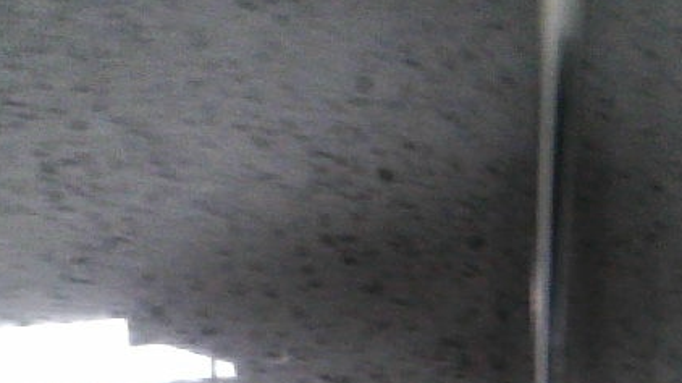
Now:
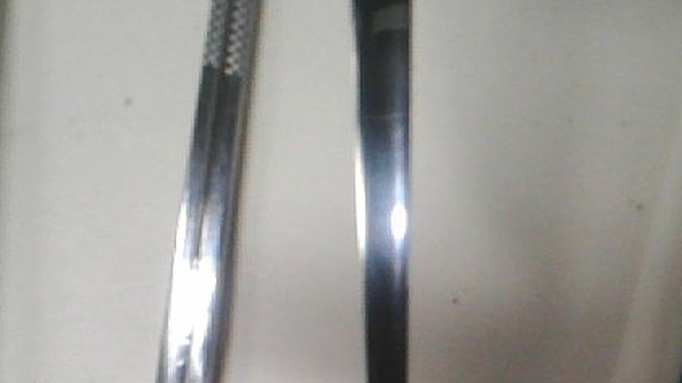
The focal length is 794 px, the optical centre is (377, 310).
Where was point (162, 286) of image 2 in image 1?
out of view
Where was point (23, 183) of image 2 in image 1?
out of view
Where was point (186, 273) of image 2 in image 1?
out of view
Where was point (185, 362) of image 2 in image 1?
out of view
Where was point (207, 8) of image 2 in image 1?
out of view
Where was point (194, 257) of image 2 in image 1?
out of view
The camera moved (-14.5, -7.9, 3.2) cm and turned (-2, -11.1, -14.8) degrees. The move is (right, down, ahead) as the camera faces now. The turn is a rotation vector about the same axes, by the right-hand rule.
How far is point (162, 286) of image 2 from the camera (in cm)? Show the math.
In image 1: out of view, so can't triangulate
Estimated depth ≈ 16.6 cm
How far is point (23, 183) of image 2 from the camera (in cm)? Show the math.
In image 1: out of view, so can't triangulate
Estimated depth ≈ 16.6 cm
